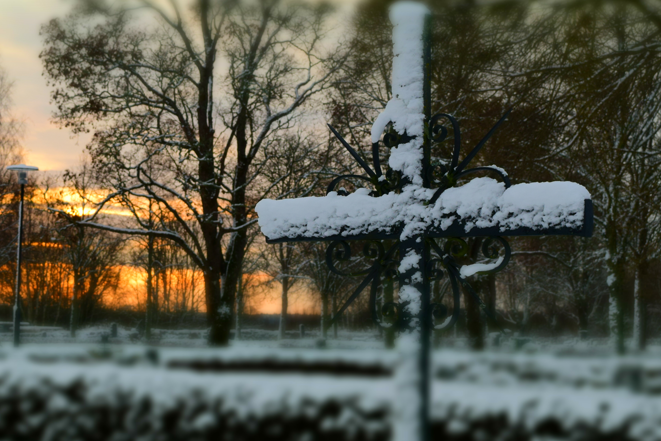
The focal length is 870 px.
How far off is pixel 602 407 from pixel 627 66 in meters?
2.94

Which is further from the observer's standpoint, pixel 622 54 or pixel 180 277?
pixel 180 277

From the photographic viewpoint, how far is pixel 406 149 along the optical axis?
3859mm

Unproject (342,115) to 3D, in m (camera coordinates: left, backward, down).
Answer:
(-0.25, -18.96, -2.29)

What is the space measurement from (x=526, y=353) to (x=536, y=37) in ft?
12.0

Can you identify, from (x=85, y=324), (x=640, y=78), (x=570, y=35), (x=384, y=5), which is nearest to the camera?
(x=384, y=5)

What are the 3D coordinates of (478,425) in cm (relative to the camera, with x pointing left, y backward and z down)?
(-134, -802, 185)

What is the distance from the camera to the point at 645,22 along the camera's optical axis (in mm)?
6325

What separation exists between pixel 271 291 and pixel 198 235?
19587mm

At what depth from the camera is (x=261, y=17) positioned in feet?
58.1

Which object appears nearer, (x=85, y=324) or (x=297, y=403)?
(x=297, y=403)

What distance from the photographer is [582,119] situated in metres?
8.15

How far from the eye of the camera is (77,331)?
4026 cm

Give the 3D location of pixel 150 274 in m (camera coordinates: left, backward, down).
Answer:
(8.03, -38.91, 2.40)

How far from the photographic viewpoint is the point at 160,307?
5961 centimetres

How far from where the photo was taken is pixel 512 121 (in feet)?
26.9

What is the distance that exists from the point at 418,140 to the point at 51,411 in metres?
7.54

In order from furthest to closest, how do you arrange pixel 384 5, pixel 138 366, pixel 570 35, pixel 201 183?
pixel 201 183 > pixel 138 366 > pixel 570 35 > pixel 384 5

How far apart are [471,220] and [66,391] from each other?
7530 millimetres

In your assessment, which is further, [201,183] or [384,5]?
[201,183]

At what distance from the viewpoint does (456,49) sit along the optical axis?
691 centimetres

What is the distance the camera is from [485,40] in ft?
22.0

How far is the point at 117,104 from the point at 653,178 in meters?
11.7
